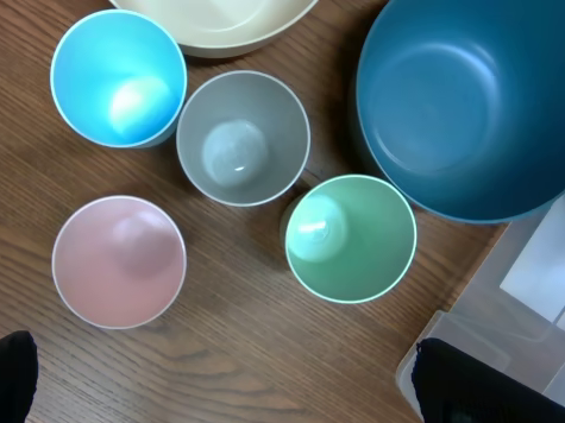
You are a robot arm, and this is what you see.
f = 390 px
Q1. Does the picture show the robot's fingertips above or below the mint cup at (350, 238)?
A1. below

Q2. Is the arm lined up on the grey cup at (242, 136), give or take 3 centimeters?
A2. yes

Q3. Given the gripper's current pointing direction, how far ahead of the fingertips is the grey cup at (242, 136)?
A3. roughly 0.226 meters

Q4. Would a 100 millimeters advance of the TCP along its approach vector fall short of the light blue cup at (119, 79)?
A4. yes

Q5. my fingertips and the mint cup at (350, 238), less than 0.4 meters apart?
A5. yes

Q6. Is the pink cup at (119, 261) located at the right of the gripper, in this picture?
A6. no

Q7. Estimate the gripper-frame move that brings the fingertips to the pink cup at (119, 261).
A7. left 0.083 meters, down 0.089 meters, forward 0.177 meters

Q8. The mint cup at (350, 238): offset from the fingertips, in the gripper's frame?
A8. right 0.095 meters, down 0.077 meters, forward 0.193 meters

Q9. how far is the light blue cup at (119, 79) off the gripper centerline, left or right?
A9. left 0.082 meters

